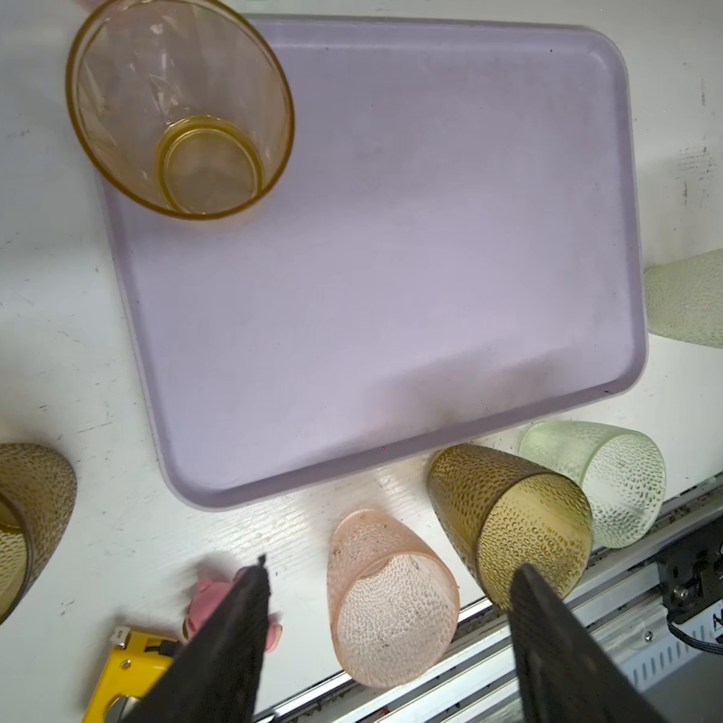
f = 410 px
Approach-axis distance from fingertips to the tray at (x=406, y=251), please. ~22.5 cm
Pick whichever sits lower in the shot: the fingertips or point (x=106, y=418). the fingertips
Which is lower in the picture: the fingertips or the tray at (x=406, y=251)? the fingertips
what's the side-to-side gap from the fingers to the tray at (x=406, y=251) right by 1.7 cm
